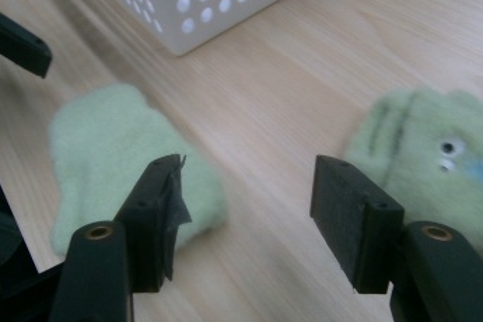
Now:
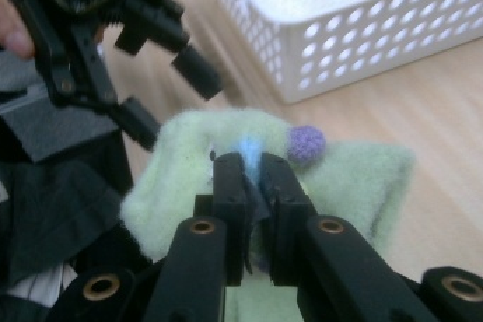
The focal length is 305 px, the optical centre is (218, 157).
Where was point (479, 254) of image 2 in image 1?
hidden
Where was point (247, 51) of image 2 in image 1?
[122, 10]
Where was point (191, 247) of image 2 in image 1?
on the gripper
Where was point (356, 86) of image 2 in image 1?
[248, 22]
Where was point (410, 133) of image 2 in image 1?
[313, 58]
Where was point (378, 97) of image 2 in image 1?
[273, 29]
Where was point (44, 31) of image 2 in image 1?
out of view
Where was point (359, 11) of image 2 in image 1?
out of view
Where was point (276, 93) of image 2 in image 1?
[163, 48]
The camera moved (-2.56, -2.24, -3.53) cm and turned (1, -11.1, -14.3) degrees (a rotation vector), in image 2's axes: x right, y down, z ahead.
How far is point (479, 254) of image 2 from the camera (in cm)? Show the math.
In image 1: hidden, so can't triangulate
Estimated depth ~ 17.1 cm
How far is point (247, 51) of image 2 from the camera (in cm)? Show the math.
In image 1: (122, 10)
Lens distortion: small
Without the rotation = (122, 10) rotated by (-1, 11.1, 14.3) degrees = (220, 9)
Shift in y = 9 - 51 = -42 px
Pixels from centre = 9 - 157 = -148 px
Depth = (focal length * move down - pixels from centre * move ahead) / shift = (305 * (-2.24) - (-148) * (-3.53)) / (-42) = (-683.2 - 522.44) / (-42) = -1205.64 / (-42) = 28.7 cm
